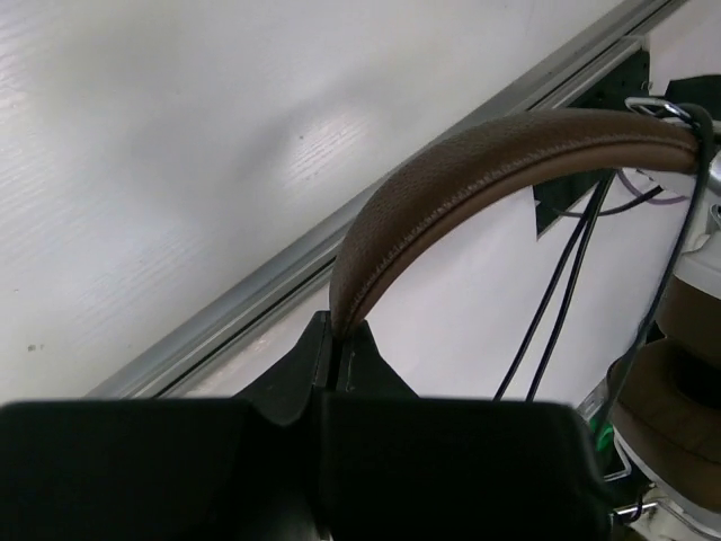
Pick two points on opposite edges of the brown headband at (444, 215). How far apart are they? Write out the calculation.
True size ≈ 9.1 cm
Edges: (333, 268), (650, 118)
Size in pixels = √((650 − 333)² + (268 − 118)²) = 351 px
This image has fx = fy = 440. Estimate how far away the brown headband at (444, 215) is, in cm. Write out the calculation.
Distance = focal length × true size / size in pixels = 440 × 9.1 / 351 = 11.4 cm
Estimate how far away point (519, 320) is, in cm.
52.0
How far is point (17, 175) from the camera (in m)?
0.218
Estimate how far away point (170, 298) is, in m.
0.283
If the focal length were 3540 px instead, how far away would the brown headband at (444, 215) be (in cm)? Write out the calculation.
Distance = focal length × true size / size in pixels = 3540 × 9.1 / 351 = 91.8 cm
